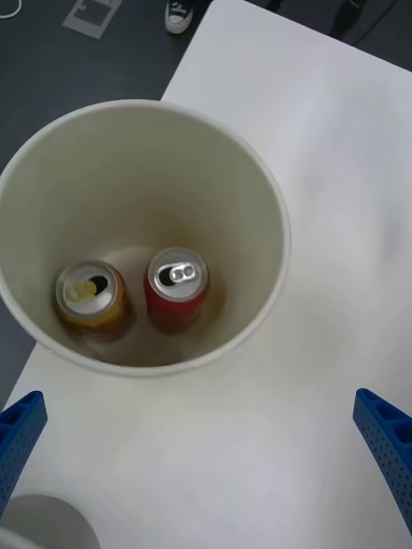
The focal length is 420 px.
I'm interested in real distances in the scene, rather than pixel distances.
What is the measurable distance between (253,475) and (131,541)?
0.147 meters

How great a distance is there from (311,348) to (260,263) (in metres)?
0.228

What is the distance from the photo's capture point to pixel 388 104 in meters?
0.705

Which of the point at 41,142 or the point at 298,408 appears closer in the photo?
the point at 41,142

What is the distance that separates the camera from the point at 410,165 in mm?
665

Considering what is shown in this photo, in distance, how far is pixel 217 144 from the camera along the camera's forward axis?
1.126 feet

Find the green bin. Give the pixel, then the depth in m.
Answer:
(110, 177), 0.387 m

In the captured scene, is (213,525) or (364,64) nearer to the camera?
(213,525)

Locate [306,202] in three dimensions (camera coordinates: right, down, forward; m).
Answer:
(0.145, -0.104, 0.605)

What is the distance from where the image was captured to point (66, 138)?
0.323m

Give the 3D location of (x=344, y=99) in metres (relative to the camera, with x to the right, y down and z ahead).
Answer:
(0.229, -0.290, 0.691)

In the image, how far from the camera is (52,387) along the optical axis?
1.505 ft

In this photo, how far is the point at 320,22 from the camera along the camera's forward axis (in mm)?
1861

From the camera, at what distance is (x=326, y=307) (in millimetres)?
554

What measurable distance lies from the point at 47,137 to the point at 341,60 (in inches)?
23.89

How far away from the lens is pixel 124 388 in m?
0.473

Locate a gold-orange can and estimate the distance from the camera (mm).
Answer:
(91,300), 366 mm

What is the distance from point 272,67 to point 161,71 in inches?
43.39

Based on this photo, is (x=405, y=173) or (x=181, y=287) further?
(x=405, y=173)
